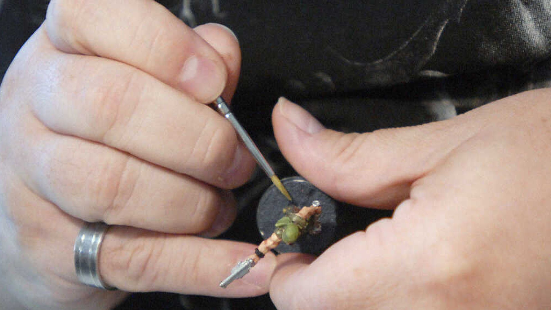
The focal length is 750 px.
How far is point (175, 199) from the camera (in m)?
0.232
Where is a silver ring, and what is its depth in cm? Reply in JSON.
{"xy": [89, 254], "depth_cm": 24.4}
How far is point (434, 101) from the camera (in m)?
0.245
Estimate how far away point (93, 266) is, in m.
0.246
